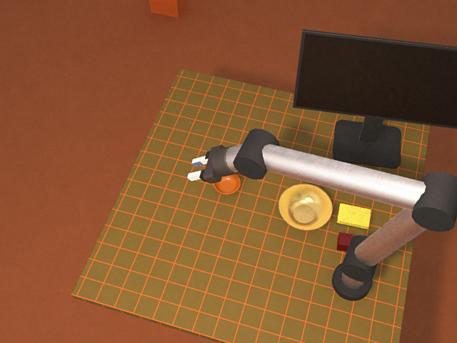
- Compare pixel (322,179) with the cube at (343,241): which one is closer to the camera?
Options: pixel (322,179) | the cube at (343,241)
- pixel (322,179)
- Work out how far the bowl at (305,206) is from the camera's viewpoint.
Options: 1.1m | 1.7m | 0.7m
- 1.7m
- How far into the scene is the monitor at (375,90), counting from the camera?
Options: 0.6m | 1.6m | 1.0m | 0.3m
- 1.6m
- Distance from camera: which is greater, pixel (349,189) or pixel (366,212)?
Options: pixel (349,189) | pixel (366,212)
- pixel (366,212)
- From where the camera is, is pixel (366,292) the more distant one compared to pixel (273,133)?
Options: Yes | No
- No
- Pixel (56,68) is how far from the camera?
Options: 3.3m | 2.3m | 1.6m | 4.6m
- 3.3m
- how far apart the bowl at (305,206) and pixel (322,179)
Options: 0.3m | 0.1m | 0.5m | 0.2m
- 0.5m
